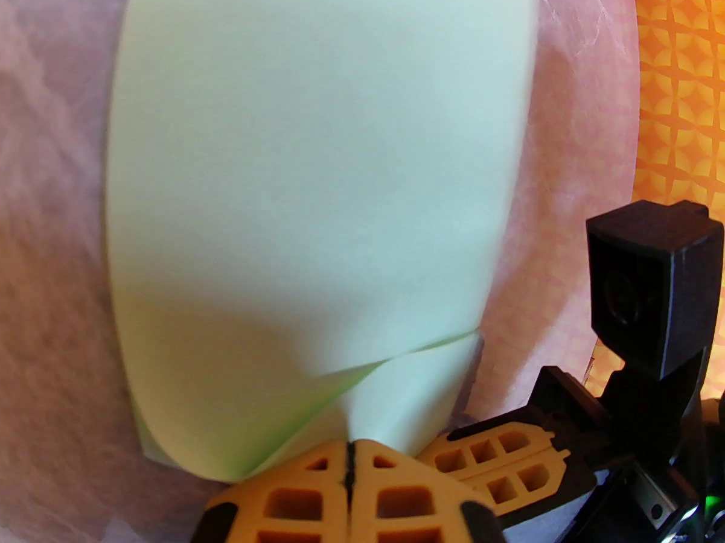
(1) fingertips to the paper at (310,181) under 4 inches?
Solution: Yes
